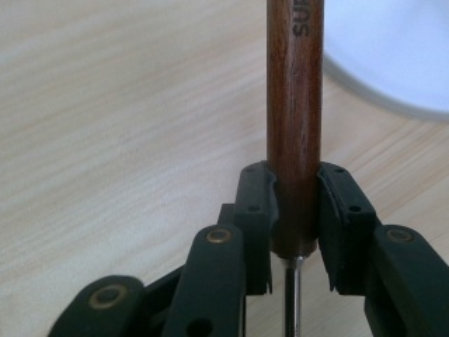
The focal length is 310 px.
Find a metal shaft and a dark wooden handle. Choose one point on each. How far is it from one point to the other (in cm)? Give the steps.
Metal shaft: at (291, 312), depth: about 9.2 cm
Dark wooden handle: at (295, 16), depth: about 8.3 cm
Difference across the image: about 8.5 cm
Depth difference = 9.2 - 8.3 = 0.9 cm
Total distance = sqrt(difference across the image^2 + depth difference^2) = sqrt(8.5^2 + 0.9^2) = 8.5 cm
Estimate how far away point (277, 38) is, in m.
0.085
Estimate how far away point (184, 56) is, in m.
0.181
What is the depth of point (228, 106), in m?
0.177
